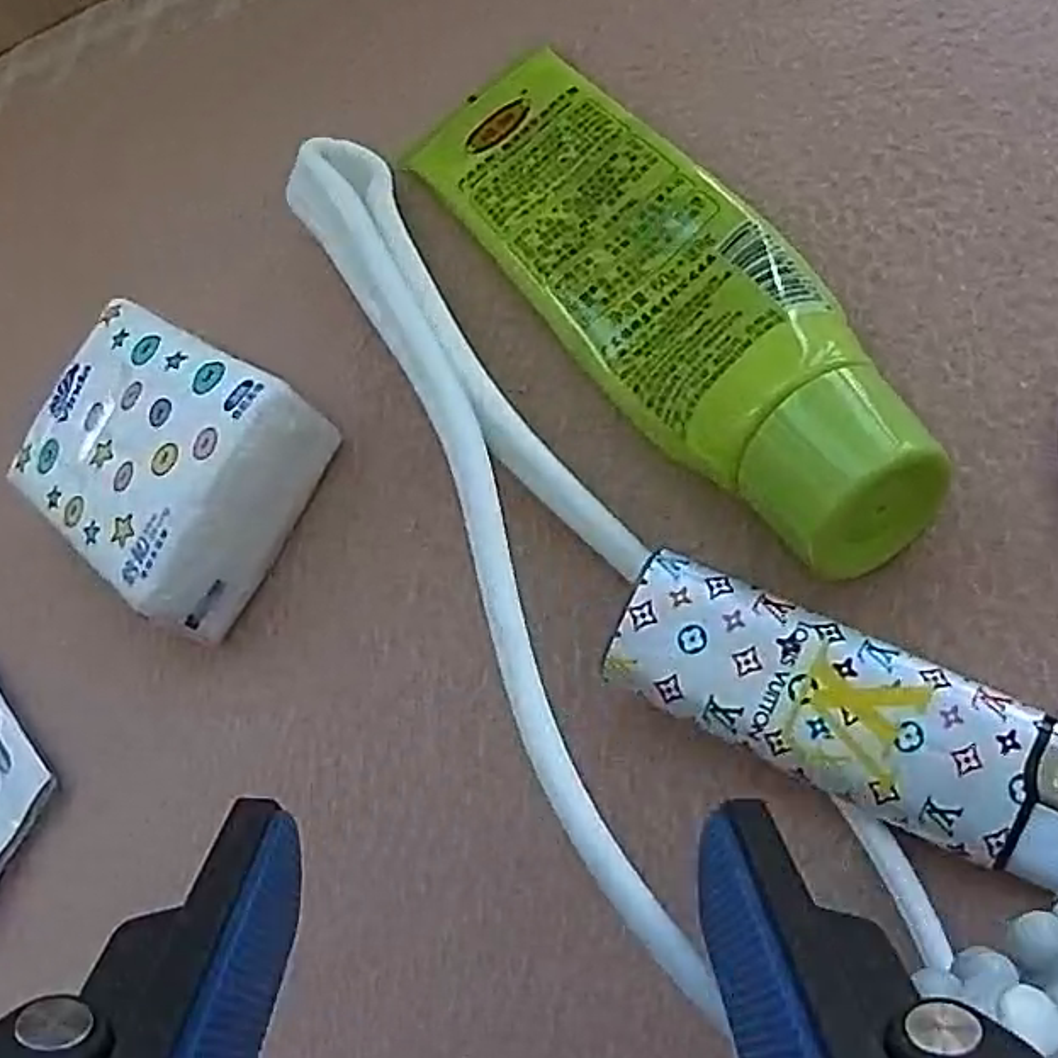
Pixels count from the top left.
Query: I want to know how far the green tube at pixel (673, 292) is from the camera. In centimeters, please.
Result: ~17.8 centimeters
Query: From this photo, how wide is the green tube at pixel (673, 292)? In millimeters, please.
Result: ~40 millimeters
